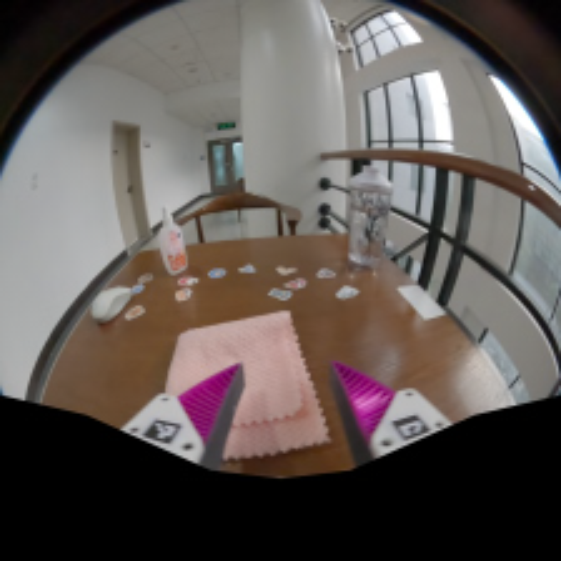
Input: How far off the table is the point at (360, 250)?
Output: 4.2 cm
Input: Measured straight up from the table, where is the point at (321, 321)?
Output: 0.0 cm
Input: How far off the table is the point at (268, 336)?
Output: 3.1 cm
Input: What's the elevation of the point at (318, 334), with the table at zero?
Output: 0.0 cm
